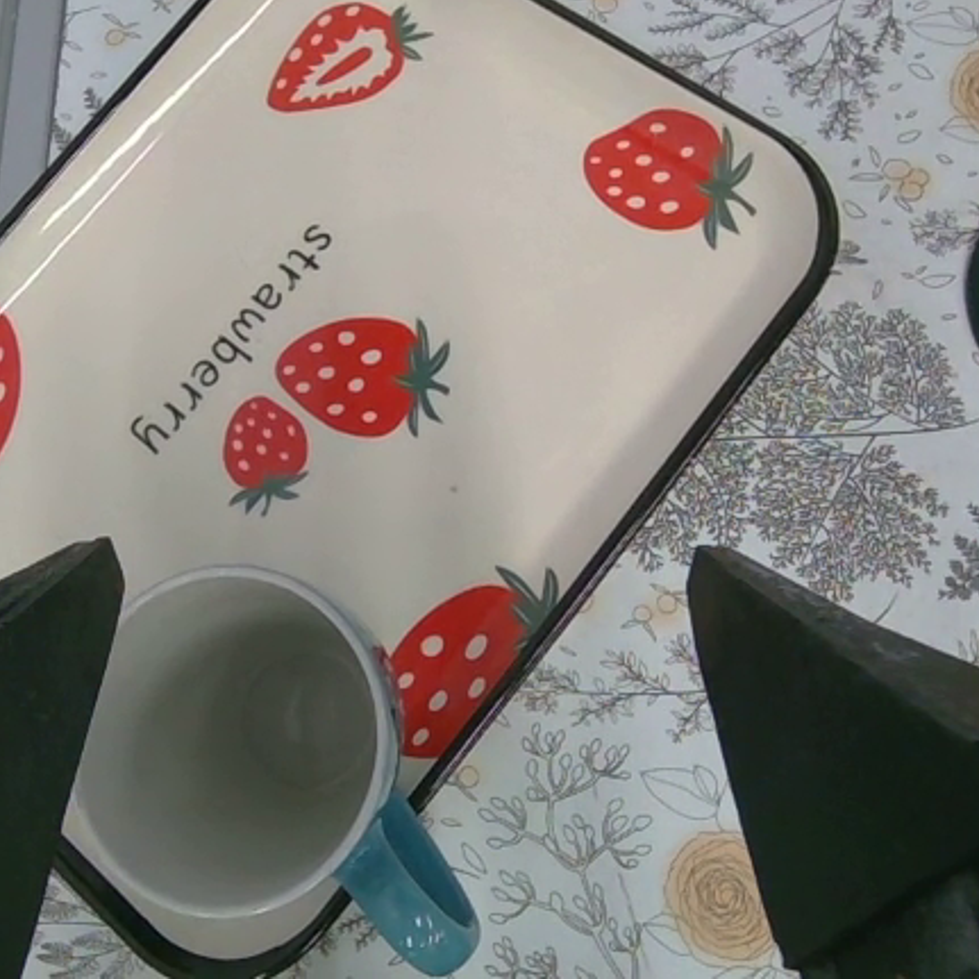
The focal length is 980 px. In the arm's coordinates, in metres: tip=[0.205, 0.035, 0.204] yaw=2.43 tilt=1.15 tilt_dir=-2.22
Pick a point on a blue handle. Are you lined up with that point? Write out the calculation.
Blue handle: pixel (405, 889)
Going straight down, the gripper lands at: (485, 647)
Offset right in the image ≈ -0.015 m
Offset up in the image ≈ -0.063 m
Image right, in the arm's axes = (cos(yaw), sin(yaw)) = (cos(2.43), sin(2.43)) = (-0.757, 0.653)
Image up, in the arm's axes = (-sin(yaw), cos(yaw)) = (-0.653, -0.757)
Move = offset right · image right + offset up · image up = -0.015 · (-0.757, 0.653) + (-0.063) · (-0.653, -0.757) = (0.052, 0.038) m
Goal = tip + move = (0.205, 0.035) + (0.052, 0.038) = (0.257, 0.073) m
Distance to move = √(0.052² + 0.038²) = 0.064 m
Lined up (within 0.02 m)? 0.064 ≥ 0.02, so no
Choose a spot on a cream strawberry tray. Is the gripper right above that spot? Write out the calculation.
Cream strawberry tray: pixel (364, 319)
Going straight down, the gripper lands at: (485, 647)
Offset right in the image ≈ -0.044 m
Offset up in the image ≈ 0.122 m
Image right, in the arm's axes = (cos(yaw), sin(yaw)) = (cos(2.43), sin(2.43)) = (-0.757, 0.653)
Image up, in the arm's axes = (-sin(yaw), cos(yaw)) = (-0.653, -0.757)
Move = offset right · image right + offset up · image up = -0.044 · (-0.757, 0.653) + 0.122 · (-0.653, -0.757) = (-0.046, -0.121) m
Goal = tip + move = (0.205, 0.035) + (-0.046, -0.121) = (0.159, -0.086) m
Distance to move = √((-0.046)² + (-0.121)²) = 0.129 m
Lined up (within 0.02 m)? 0.129 ≥ 0.02, so no
